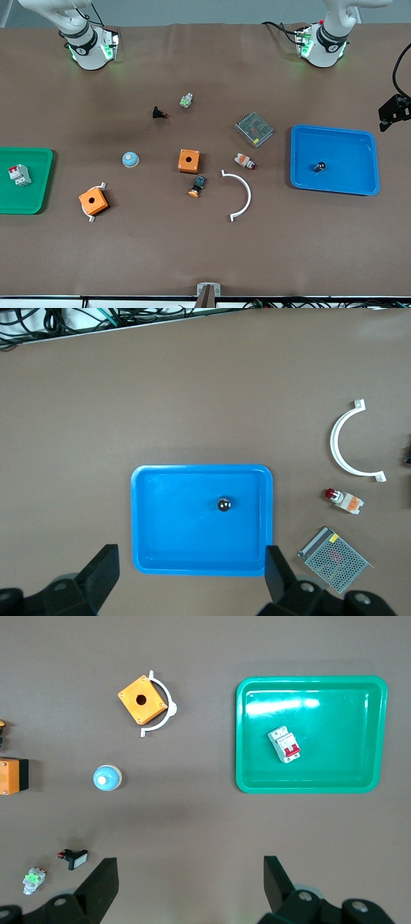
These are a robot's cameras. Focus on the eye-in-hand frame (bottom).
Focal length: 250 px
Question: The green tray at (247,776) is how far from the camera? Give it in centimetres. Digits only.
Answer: 60.1

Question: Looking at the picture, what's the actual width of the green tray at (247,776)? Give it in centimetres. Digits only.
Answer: 33.2

